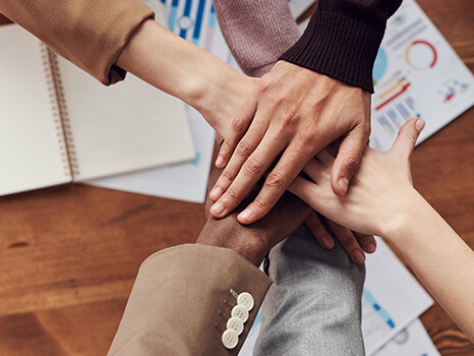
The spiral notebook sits eighty-six centimetres from the camera.
